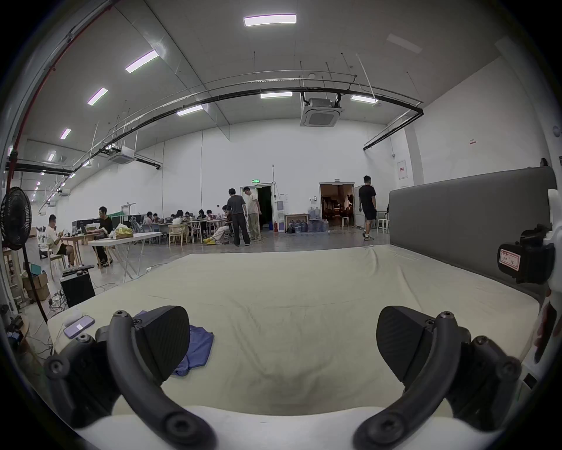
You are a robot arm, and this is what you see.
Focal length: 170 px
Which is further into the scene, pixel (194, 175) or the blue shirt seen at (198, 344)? pixel (194, 175)
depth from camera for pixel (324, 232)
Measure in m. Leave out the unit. 6.199
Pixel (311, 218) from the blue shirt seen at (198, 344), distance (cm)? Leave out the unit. 659.9
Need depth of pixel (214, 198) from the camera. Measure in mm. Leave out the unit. 7145
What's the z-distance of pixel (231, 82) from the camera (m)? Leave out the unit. 3.972
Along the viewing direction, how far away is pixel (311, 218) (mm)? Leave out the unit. 6747
